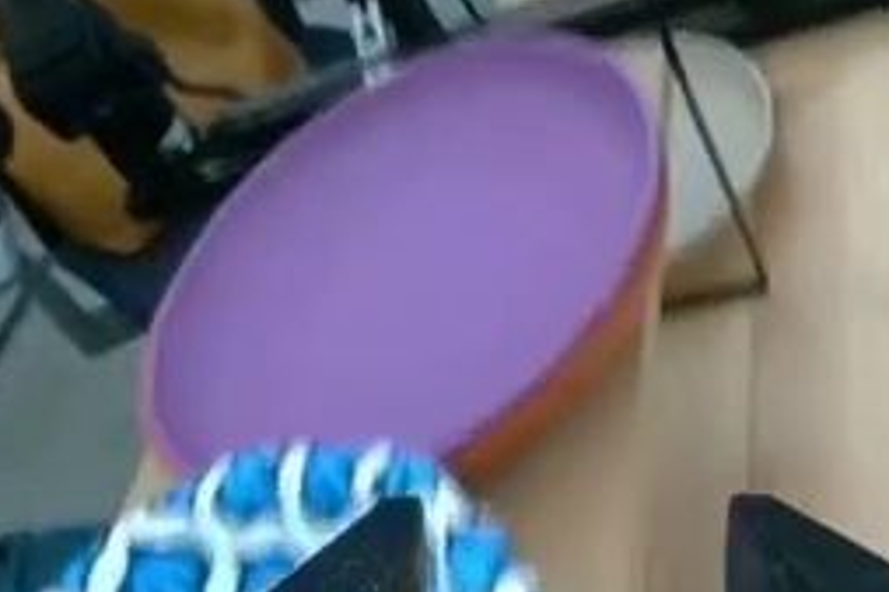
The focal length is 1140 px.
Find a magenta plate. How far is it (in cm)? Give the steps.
Pixel: (414, 253)
Edge pixels: (177, 465), (631, 81)
Size in pixels = sqrt((631 - 177)^2 + (465 - 81)^2) = 595 px
Real size ≈ 18.9 cm
Depth = focal length * real size / size in pixels = 1140 * 18.9 / 595 = 36.2 cm
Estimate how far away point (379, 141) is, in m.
0.430
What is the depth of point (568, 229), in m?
0.352
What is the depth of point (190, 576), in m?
0.287
